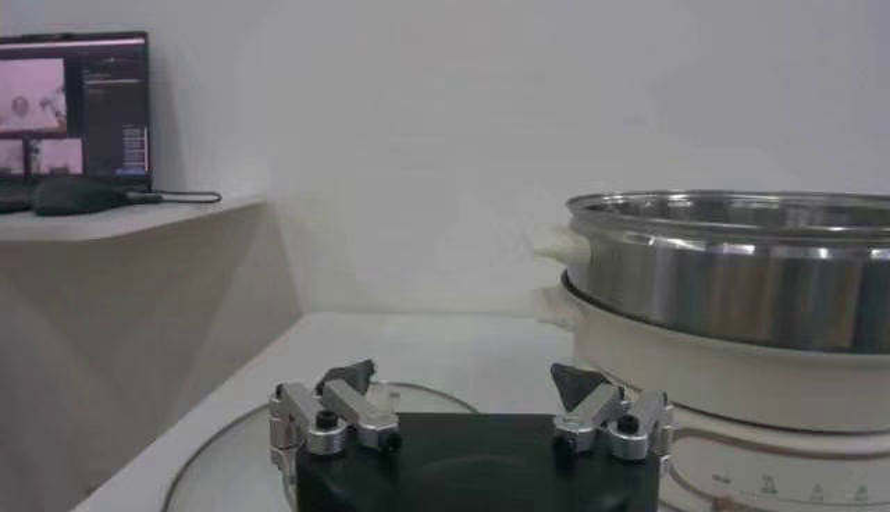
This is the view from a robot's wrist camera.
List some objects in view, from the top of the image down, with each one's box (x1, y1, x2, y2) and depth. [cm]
- black laptop: [0, 32, 152, 211], 76.8 cm
- black computer mouse: [32, 177, 132, 217], 51.6 cm
- stainless steel steamer pot: [565, 191, 890, 353], 27.2 cm
- white electric cooker: [533, 192, 890, 512], 27.9 cm

